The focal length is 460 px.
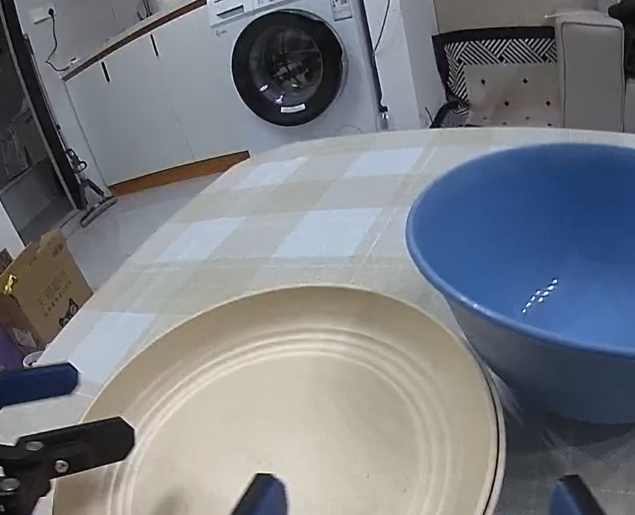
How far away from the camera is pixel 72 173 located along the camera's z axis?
2680 millimetres

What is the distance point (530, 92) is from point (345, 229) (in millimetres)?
2077

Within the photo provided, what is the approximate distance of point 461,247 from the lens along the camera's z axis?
220mm

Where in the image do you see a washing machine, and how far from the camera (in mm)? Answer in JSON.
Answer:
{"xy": [289, 67], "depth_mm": 1935}

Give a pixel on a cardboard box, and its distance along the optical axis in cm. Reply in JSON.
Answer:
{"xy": [37, 292], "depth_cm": 140.1}

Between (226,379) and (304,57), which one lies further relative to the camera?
(304,57)

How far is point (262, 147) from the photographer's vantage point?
219.9cm

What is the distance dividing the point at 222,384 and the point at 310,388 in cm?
5.5

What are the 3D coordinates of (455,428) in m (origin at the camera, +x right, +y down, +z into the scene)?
(0.054, 0.067, 0.167)

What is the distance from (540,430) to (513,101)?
2294 millimetres

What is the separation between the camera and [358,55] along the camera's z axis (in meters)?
1.731

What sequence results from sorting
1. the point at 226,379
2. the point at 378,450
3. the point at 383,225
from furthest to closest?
the point at 383,225
the point at 226,379
the point at 378,450

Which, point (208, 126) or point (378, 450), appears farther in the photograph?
point (208, 126)

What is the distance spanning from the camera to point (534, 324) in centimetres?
22.5

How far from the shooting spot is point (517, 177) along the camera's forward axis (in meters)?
0.246

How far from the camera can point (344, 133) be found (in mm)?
1957

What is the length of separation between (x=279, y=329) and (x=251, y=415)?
2.04 inches

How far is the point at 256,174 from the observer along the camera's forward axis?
588mm

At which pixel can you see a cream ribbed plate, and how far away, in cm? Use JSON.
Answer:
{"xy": [292, 449], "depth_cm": 21.3}

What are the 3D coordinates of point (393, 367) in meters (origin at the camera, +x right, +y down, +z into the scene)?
(0.036, 0.053, 0.214)
